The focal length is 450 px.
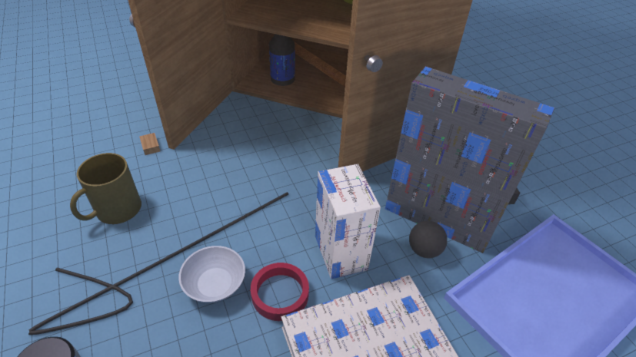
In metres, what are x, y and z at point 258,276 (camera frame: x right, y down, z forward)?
(-0.100, 0.165, 0.751)

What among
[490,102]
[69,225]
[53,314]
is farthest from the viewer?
[69,225]

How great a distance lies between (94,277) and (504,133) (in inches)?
27.64

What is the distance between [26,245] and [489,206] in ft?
2.685

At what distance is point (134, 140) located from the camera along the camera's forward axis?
3.344 feet

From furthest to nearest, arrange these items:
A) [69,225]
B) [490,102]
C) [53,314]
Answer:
[69,225] > [53,314] > [490,102]

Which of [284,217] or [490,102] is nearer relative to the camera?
[490,102]

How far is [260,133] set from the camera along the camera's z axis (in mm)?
1050

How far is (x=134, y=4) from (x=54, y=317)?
52.9 centimetres

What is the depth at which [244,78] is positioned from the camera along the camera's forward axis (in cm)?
118.9

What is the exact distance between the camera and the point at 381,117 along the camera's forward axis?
88.1 centimetres

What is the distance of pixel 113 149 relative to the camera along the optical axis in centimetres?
99.5

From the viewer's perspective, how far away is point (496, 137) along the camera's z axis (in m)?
0.668

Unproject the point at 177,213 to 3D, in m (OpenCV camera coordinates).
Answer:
(-0.273, 0.069, 0.872)

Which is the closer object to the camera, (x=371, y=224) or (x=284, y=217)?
(x=371, y=224)

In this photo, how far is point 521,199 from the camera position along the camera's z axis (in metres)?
0.927

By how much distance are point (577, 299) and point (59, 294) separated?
0.869 m

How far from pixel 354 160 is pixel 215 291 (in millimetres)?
376

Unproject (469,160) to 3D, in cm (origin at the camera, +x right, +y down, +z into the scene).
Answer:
(24.0, -2.9, 71.8)

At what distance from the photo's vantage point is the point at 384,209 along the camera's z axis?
0.897 meters

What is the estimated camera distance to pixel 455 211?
0.801 m

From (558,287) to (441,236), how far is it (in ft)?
0.727
